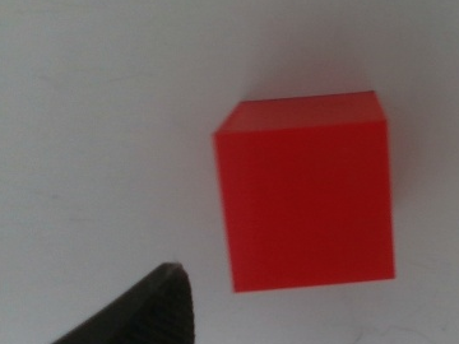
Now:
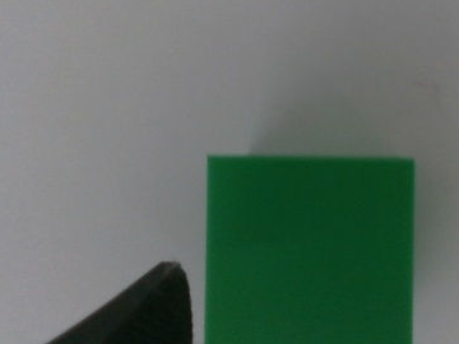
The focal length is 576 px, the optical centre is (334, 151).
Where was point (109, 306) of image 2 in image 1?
on the gripper
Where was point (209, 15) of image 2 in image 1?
out of view
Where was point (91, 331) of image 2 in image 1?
on the gripper
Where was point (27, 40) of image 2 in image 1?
out of view
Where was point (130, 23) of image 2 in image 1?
out of view
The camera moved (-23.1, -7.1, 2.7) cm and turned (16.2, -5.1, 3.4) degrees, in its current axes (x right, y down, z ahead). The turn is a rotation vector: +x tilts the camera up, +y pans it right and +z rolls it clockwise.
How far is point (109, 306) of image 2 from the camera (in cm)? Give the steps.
In image 1: it moves with the camera, so can't triangulate
Estimated depth ~ 9.5 cm
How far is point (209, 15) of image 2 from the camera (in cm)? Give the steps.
In image 1: out of view, so can't triangulate
Estimated depth ~ 18.7 cm
